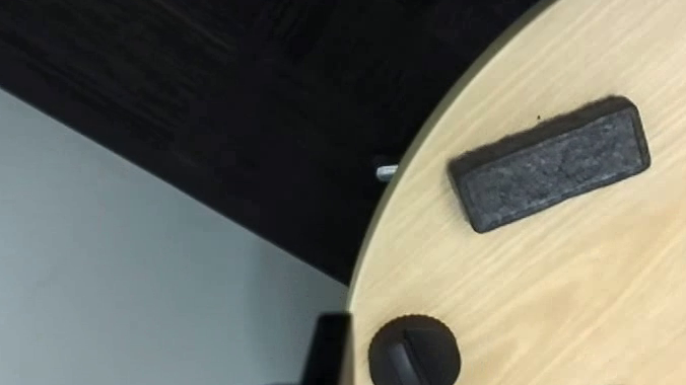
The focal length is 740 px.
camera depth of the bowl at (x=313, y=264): No bowl in this image
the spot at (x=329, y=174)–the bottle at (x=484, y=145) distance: No bottle in view
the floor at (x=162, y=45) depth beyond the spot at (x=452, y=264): 71 cm
